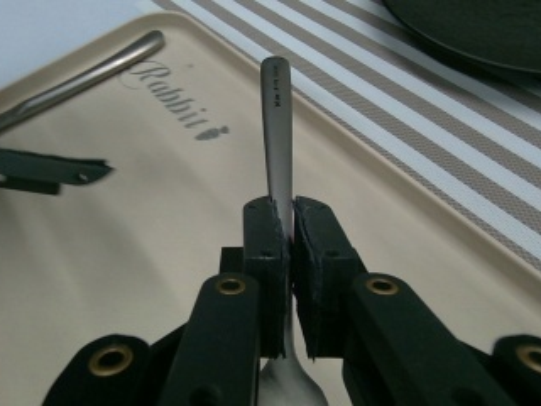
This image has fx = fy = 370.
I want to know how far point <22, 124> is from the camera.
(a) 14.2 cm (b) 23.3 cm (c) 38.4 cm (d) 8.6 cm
b

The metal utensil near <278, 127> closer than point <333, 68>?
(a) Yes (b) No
a

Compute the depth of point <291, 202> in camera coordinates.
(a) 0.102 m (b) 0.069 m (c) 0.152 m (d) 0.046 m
a

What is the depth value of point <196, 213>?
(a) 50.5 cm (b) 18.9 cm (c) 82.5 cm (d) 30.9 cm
b

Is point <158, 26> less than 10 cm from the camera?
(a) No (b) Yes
a

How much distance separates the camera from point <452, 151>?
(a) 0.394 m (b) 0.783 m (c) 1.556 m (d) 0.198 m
d

